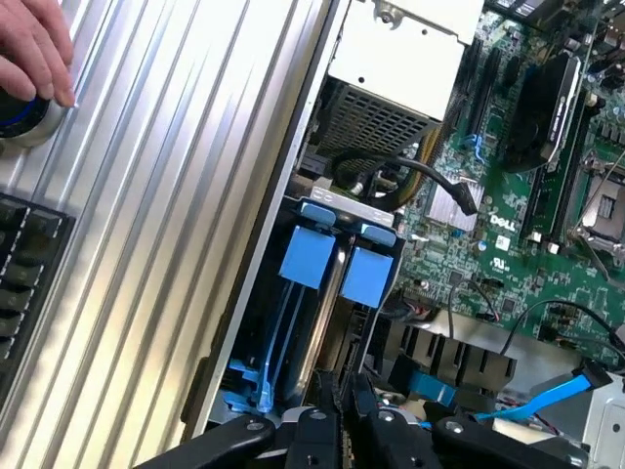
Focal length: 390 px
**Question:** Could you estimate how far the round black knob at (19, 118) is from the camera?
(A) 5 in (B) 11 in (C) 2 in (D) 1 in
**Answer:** (B)

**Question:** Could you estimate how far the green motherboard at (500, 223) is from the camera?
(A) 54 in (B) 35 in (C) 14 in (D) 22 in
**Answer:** (C)

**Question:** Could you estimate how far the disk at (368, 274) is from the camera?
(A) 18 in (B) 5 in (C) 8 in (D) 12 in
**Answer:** (C)

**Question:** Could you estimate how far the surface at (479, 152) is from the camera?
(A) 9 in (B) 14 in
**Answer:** (B)

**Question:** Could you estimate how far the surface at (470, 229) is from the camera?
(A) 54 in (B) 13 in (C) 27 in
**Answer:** (B)

